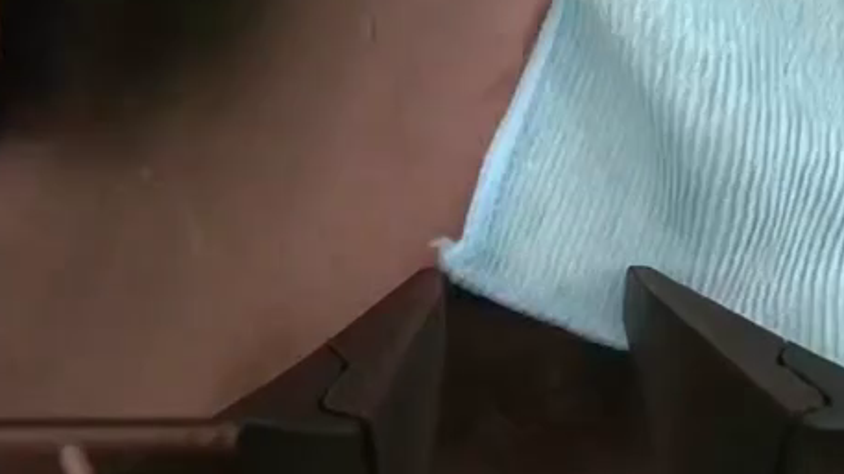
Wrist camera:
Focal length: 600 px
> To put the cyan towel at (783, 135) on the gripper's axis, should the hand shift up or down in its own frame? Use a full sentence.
For pointing at the cyan towel at (783, 135), the required vertical shift in the end effector's frame is up.
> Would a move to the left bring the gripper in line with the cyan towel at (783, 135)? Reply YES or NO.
NO.
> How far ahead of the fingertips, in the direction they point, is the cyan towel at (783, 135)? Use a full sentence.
To be level with the cyan towel at (783, 135), the gripper must still advance 1.1 cm.
